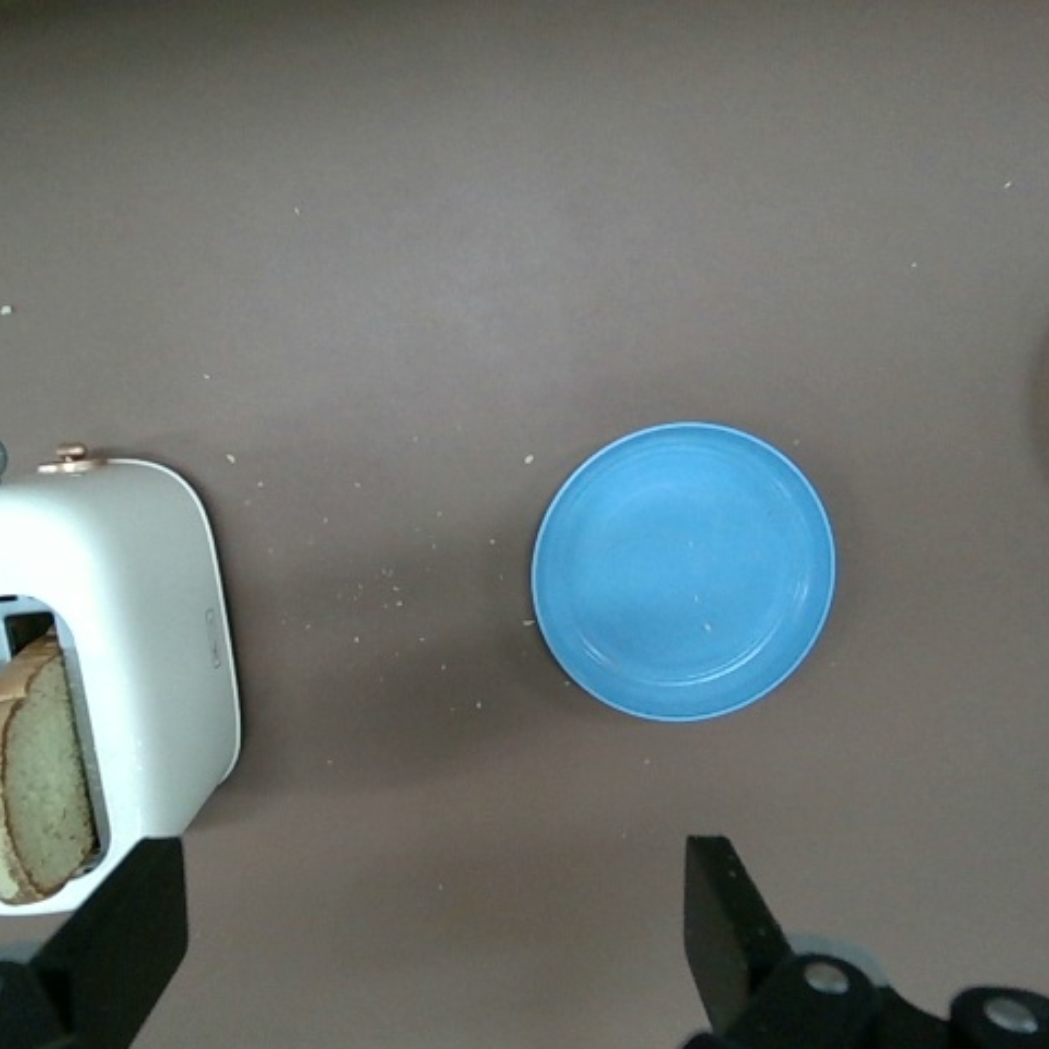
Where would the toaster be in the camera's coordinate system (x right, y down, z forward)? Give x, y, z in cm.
(-19.6, 0.7, 40.9)
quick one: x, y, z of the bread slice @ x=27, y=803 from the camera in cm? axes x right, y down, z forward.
(-20.7, 12.0, 37.5)
